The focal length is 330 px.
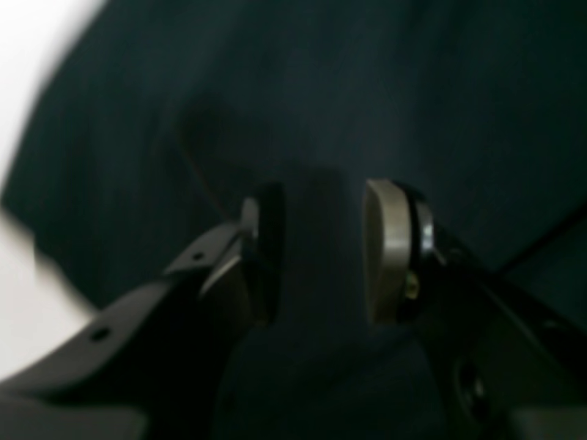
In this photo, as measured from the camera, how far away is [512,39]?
141 mm

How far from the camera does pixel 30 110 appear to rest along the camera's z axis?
267 mm

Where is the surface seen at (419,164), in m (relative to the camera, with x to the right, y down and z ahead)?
(0.064, -0.028, 0.164)

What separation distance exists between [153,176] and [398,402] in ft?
0.686

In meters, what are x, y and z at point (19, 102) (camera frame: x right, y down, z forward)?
(-0.201, -0.087, 0.270)

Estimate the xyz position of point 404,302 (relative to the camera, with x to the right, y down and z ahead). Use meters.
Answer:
(0.031, 0.023, 0.088)

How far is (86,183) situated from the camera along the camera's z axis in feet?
0.851

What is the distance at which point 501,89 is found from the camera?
0.145 m

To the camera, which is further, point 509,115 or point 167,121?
point 167,121

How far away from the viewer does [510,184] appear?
0.150 meters

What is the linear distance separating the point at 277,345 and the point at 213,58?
0.589ft

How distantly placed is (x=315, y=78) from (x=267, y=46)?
33 millimetres

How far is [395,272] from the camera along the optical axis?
0.084 metres

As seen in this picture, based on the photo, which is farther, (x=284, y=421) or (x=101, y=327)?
(x=284, y=421)

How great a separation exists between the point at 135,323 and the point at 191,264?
0.024 meters

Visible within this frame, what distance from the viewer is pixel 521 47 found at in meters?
0.140

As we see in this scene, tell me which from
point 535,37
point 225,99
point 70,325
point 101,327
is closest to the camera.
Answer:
point 101,327

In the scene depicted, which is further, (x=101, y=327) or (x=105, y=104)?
(x=105, y=104)

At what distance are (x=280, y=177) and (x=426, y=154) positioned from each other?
0.266ft

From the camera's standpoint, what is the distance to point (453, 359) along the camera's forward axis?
7.5 cm

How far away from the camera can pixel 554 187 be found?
0.143 m

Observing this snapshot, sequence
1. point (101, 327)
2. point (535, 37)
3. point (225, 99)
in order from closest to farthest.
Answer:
1. point (101, 327)
2. point (535, 37)
3. point (225, 99)
